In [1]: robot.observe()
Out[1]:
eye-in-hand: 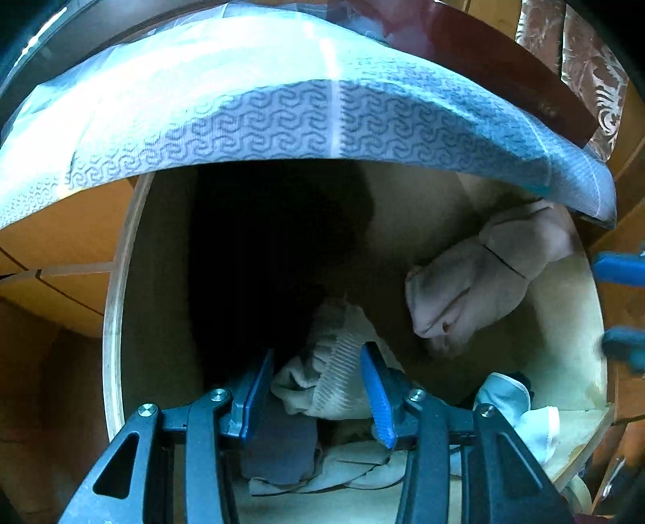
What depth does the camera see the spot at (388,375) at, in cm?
8.8 centimeters

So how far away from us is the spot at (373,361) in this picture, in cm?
9.9 centimeters

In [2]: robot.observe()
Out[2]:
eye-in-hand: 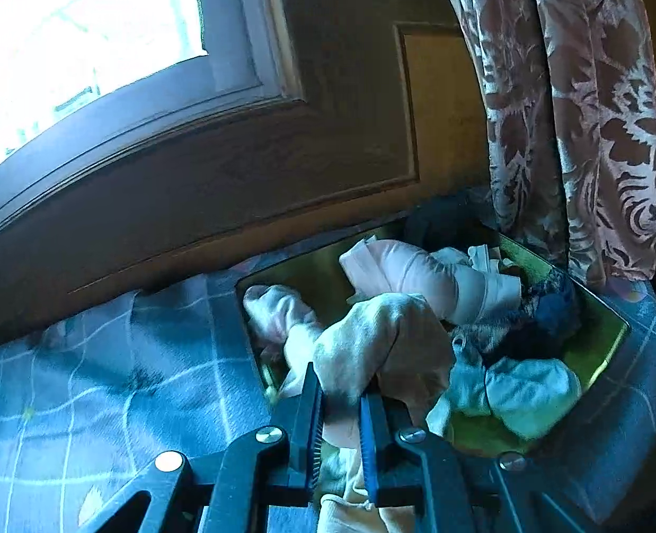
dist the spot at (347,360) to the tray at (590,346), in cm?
26.7 centimeters

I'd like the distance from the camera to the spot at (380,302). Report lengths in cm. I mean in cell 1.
22.5 centimeters

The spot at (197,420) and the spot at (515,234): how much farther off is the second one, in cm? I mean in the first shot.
12.8 centimeters

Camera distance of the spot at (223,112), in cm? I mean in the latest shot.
38.2 centimeters

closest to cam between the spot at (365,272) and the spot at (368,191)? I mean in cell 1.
The spot at (365,272)

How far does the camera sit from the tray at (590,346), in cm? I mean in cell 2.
22.2 centimeters

